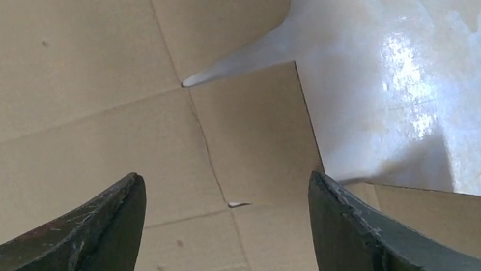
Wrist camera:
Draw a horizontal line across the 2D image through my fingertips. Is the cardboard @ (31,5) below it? no
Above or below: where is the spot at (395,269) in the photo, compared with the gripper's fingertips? below
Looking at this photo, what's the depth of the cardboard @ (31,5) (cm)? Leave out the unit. 19.2
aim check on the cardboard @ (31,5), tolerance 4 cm no
